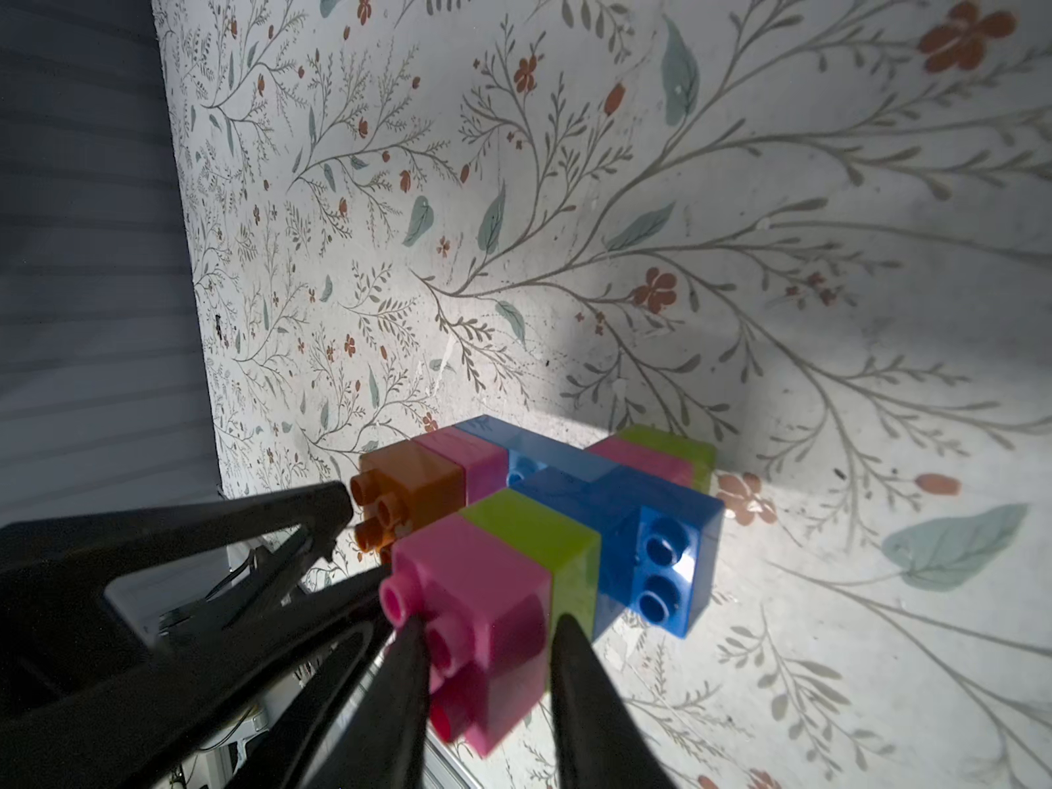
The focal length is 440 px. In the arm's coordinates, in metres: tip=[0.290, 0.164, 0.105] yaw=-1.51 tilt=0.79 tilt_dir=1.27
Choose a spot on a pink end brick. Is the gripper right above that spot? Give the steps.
Pink end brick: pixel (486, 581)
Spot straight below the gripper: (500, 638)
Offset right in the image ≈ 0.000 m
Offset up in the image ≈ 0.014 m
Image right, in the arm's axes = (cos(yaw), sin(yaw)) = (cos(-1.51), sin(-1.51)) = (0.061, -0.998)
Image up, in the arm's axes = (-sin(yaw), cos(yaw)) = (0.998, 0.061)
Move = offset right × image right + offset up × image up = 0.000 × (0.061, -0.998) + 0.014 × (0.998, 0.061) = (0.014, 0.001) m
Goal = tip + move = (0.290, 0.164) + (0.014, 0.001) = (0.304, 0.165) m
Length of the move = √(0.014² + 0.001²) = 0.014 m
Lined up (within 0.02 m)? 0.014 < 0.02, so yes
